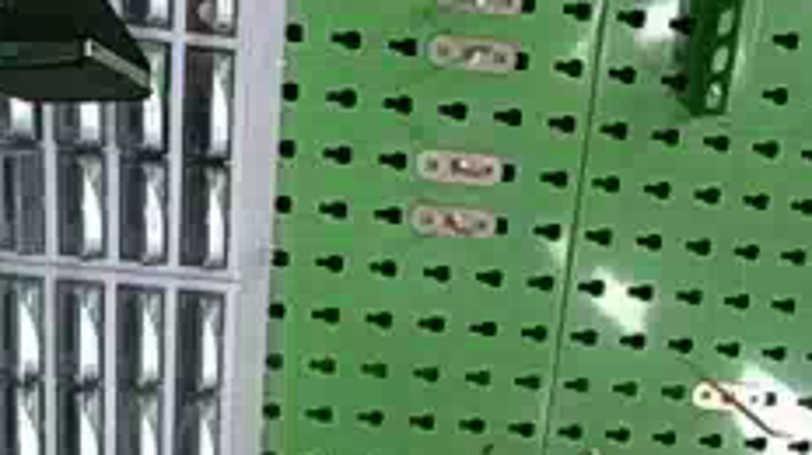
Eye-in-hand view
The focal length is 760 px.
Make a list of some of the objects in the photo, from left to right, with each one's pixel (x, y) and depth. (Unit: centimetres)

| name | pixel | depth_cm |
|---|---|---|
| beige metal hook plate | [435, 166] | 76.2 |
| beige metal hook plate | [439, 222] | 77.5 |
| beige metal hook plate | [446, 50] | 73.8 |
| beige metal hook plate | [715, 397] | 85.4 |

